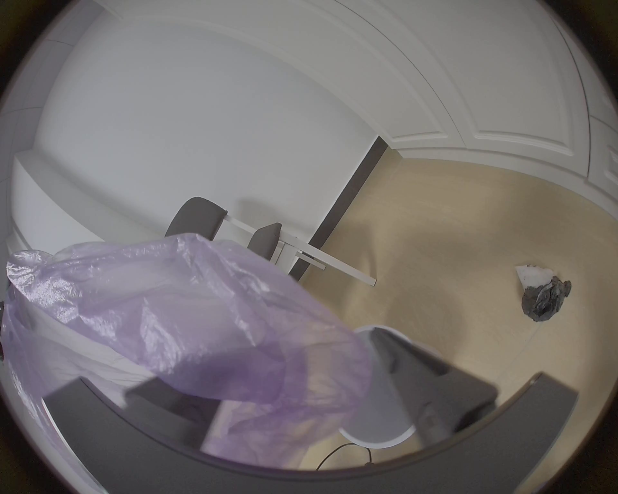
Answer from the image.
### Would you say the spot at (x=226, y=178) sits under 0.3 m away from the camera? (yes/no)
no

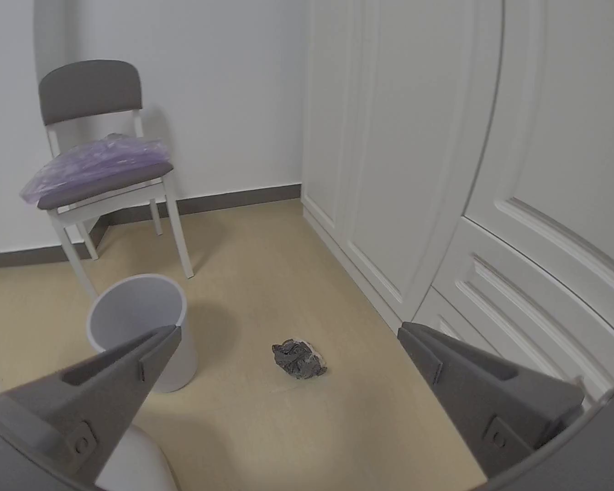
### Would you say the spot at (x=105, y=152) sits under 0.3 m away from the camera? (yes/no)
no

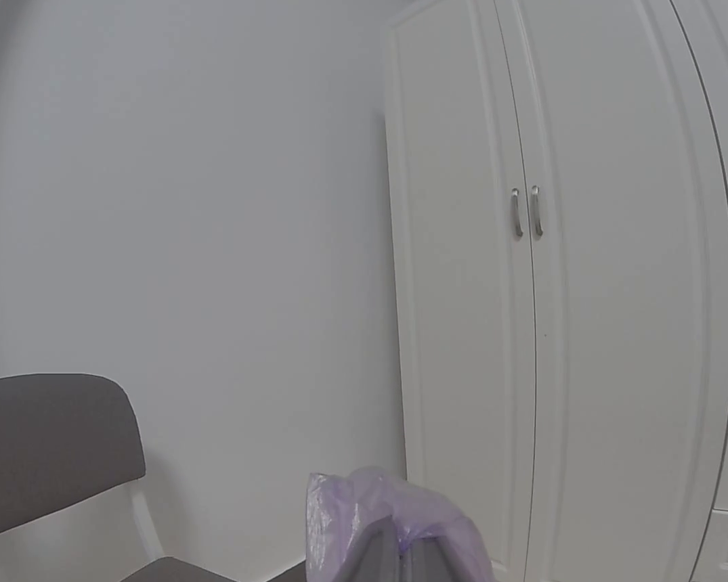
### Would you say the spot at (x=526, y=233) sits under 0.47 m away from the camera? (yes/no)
no

